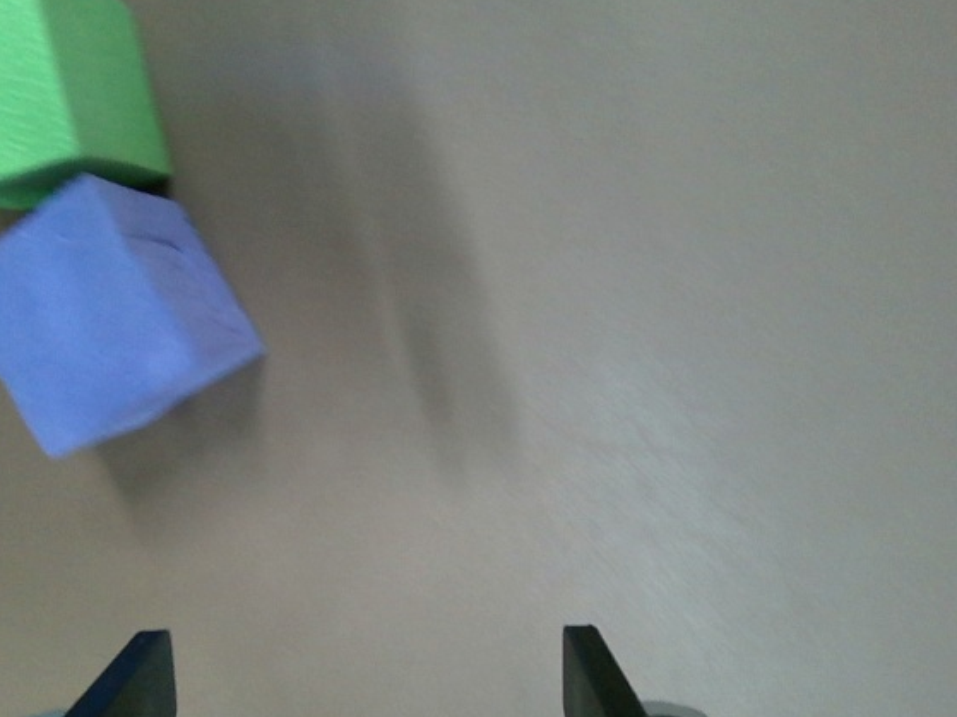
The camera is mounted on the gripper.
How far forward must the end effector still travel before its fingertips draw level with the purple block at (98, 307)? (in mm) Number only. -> 37
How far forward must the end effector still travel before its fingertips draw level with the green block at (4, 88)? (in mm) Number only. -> 35
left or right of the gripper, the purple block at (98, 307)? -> left
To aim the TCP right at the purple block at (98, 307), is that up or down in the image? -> up
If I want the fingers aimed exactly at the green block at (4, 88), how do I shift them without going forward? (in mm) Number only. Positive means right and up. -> -102, 141
